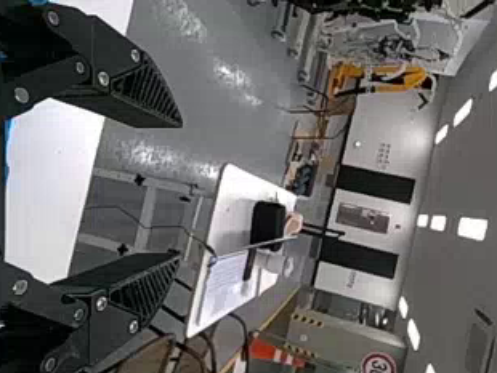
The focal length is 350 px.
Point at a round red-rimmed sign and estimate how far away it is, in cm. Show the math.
Pixel: (377, 365)
Opposite edges: (363, 368), (395, 368)
Size in the image = 395 - 363 = 32 px
Physical size ~ 41.3 cm
Distance from the camera = focal length * physical size / size in the image = 350 * 41.3 / 32 = 451.7 cm
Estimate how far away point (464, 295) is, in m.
4.691
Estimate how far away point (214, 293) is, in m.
1.238
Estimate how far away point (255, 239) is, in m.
1.534
